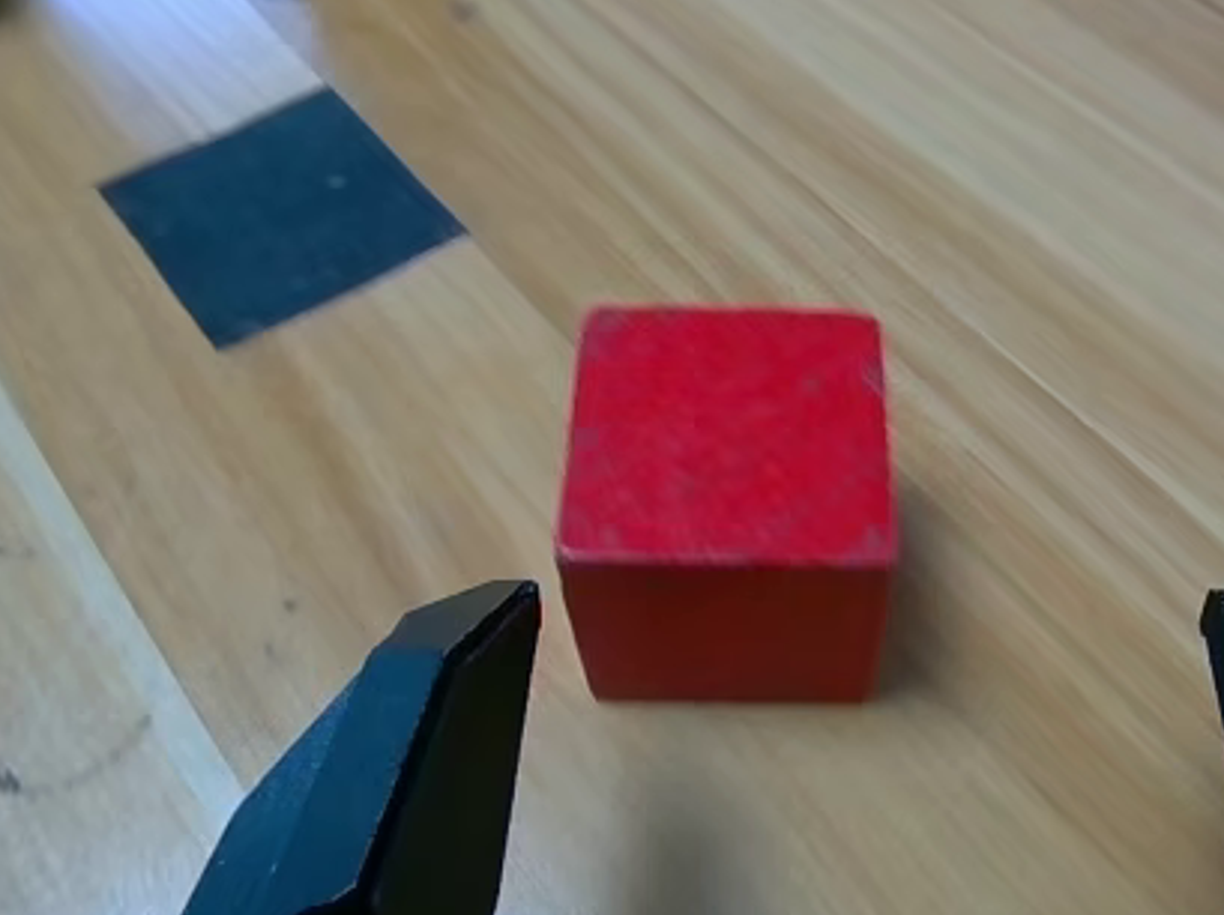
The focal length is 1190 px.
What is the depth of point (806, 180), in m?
0.23
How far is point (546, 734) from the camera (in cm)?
16.1
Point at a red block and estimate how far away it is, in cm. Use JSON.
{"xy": [725, 494], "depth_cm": 13.7}
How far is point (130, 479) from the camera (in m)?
0.18
